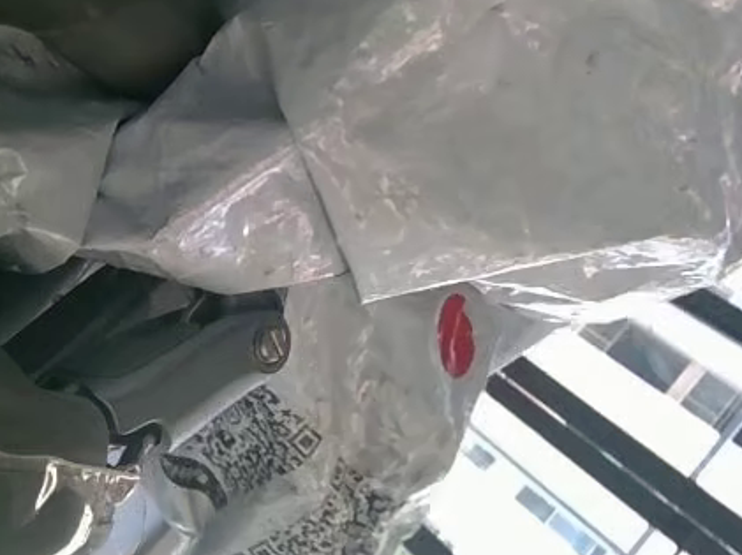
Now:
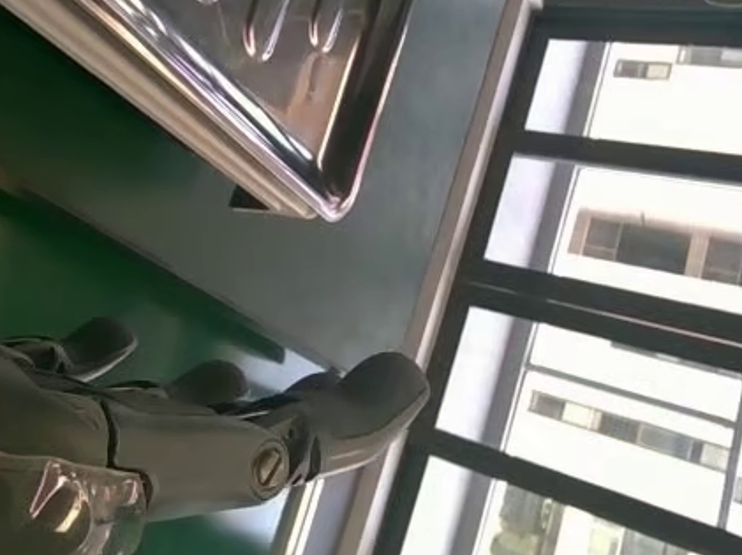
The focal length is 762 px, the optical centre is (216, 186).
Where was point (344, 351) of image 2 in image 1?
hidden
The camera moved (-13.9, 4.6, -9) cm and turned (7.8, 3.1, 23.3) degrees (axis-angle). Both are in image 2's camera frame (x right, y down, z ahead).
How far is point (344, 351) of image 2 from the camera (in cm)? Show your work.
Same point in image 1: hidden, so can't triangulate
Depth ≈ 56.8 cm
